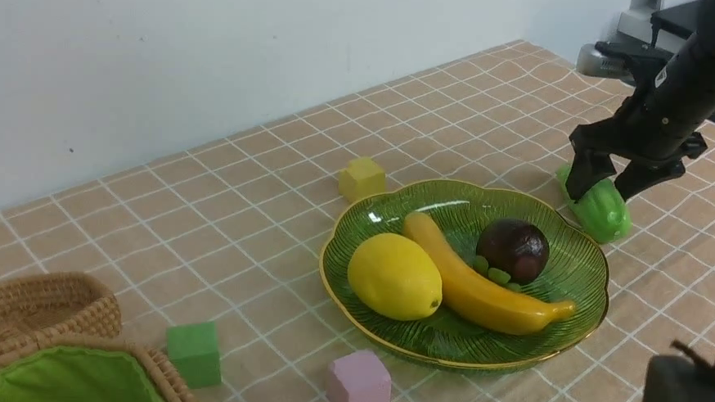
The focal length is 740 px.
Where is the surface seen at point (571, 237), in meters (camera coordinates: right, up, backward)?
(0.197, -0.034, -0.670)

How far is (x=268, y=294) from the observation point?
64.6 cm

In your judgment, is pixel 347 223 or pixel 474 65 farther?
pixel 474 65

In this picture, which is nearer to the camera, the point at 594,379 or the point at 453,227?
the point at 594,379

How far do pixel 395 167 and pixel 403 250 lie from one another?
9.26 inches

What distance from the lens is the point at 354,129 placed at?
0.892m

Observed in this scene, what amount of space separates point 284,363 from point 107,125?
33.5cm

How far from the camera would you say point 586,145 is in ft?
2.207

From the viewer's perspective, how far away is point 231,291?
2.122 ft

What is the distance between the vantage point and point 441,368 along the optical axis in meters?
0.551

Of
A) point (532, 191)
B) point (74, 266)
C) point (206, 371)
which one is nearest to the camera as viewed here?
point (206, 371)

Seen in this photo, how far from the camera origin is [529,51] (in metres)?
1.110

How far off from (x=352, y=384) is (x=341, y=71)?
510 millimetres

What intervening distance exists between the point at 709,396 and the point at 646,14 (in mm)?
1353

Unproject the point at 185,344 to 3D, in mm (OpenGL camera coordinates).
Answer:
(-125, -105, -548)

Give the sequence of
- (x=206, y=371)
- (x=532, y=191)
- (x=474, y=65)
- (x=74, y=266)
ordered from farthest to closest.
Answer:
1. (x=474, y=65)
2. (x=532, y=191)
3. (x=74, y=266)
4. (x=206, y=371)

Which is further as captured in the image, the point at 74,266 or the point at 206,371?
the point at 74,266

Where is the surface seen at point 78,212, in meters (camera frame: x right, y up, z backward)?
(-0.266, -0.011, -0.735)

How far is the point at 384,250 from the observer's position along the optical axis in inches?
23.81

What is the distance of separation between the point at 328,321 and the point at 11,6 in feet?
1.237

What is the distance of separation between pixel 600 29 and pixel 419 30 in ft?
1.529

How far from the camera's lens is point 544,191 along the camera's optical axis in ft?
2.603

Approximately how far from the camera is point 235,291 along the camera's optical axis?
2.123ft
